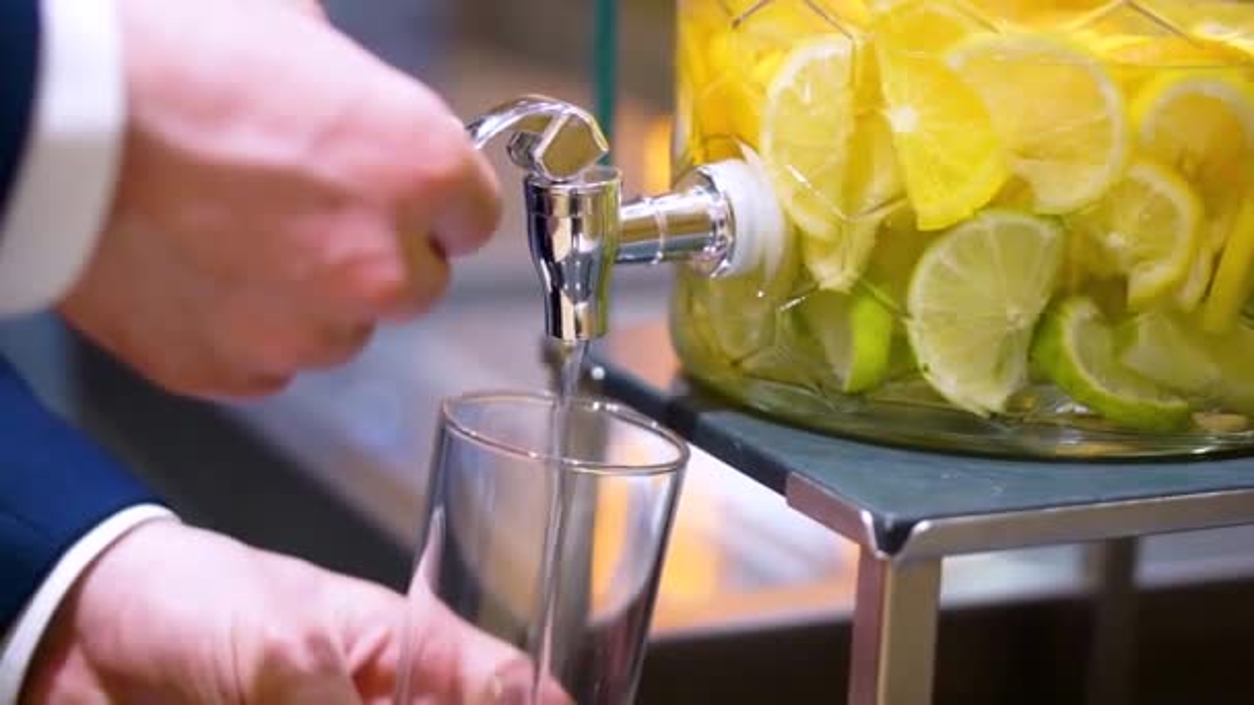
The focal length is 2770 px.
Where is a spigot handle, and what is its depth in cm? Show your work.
Location: (543, 137)
Edge pixels: (473, 120), (609, 151)
Span in pixels = √((609 − 473)² + (151 − 120)²) = 139 px
Physical span ≈ 3.5 cm
Distance = focal length × physical span ÷ span in pixels = 2770 × 3.5 ÷ 139 = 69.7 cm
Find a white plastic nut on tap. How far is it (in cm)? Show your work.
Location: (749, 215)
Edge pixels: (737, 159), (768, 277)
Span in pixels = √((768 − 737)² + (277 − 159)²) = 122 px
Physical span ≈ 3.2 cm
Distance = focal length × physical span ÷ span in pixels = 2770 × 3.2 ÷ 122 = 72.7 cm
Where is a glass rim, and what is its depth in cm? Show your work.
Location: (551, 456)
Edge pixels: (440, 409), (689, 454)
Span in pixels = √((689 − 440)² + (454 − 409)²) = 253 px
Physical span ≈ 6.8 cm
Distance = focal length × physical span ÷ span in pixels = 2770 × 6.8 ÷ 253 = 74.5 cm
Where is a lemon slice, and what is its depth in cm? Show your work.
Location: (982, 306)
Edge pixels: (949, 400), (1015, 213)
Span in pixels = √((1015 − 949)² + (400 − 213)²) = 198 px
Physical span ≈ 5.1 cm
Distance = focal length × physical span ÷ span in pixels = 2770 × 5.1 ÷ 198 = 71.3 cm
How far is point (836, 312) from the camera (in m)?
0.74
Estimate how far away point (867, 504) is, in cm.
68.4
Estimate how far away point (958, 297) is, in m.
0.71
